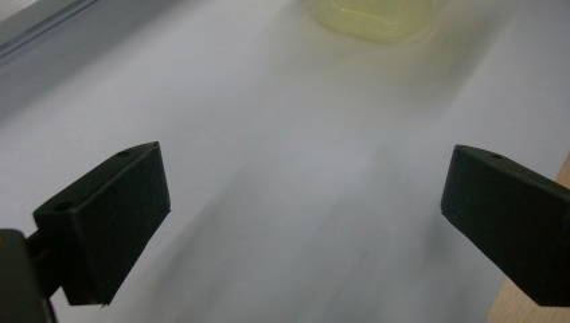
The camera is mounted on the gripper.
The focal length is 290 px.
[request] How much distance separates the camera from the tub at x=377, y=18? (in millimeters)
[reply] 167 mm.
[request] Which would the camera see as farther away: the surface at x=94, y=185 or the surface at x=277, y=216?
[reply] The surface at x=277, y=216.
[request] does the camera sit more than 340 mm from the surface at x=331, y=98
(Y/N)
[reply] N.
